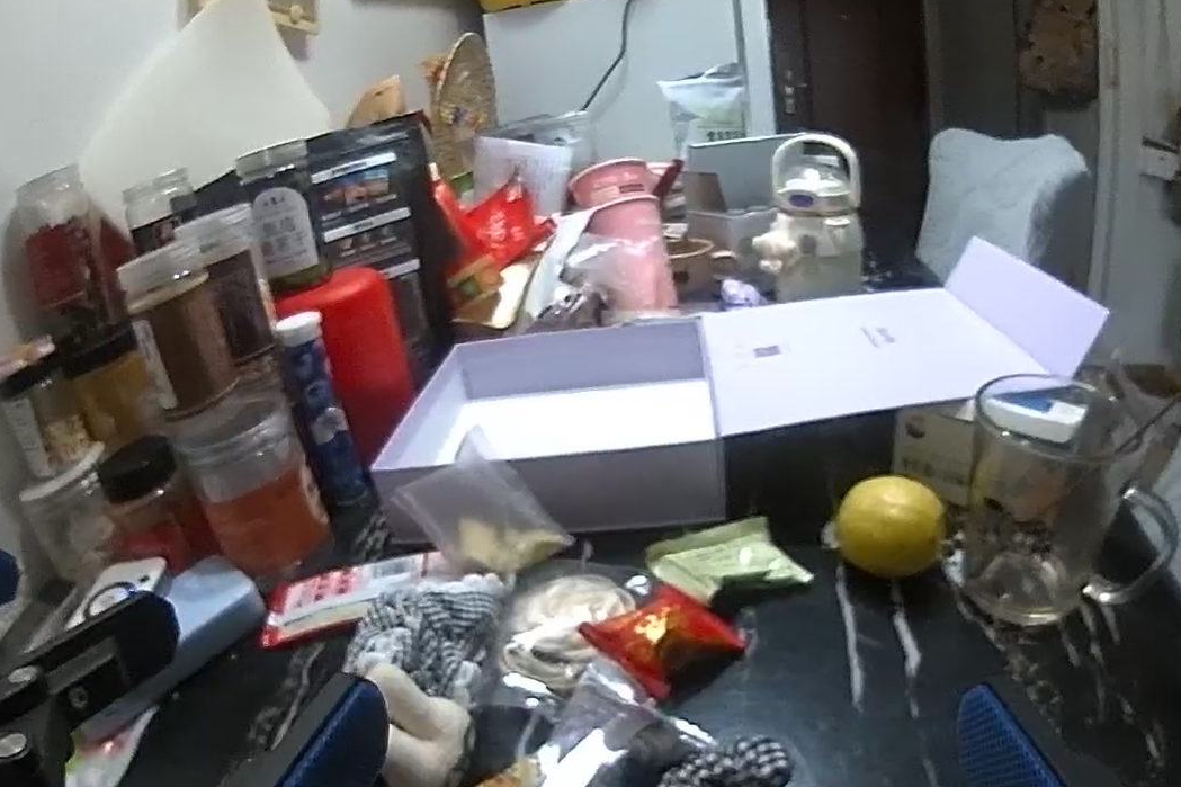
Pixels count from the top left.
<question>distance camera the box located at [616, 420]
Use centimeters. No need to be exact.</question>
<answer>56 cm, roughly.</answer>
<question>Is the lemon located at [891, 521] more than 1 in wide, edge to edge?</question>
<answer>yes</answer>
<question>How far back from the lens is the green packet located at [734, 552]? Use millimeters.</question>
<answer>I'd estimate 386 mm.</answer>
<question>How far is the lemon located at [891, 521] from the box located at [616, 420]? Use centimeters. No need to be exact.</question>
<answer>Estimated: 28 cm.</answer>
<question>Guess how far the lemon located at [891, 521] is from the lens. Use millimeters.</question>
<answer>Looks like 345 mm.</answer>
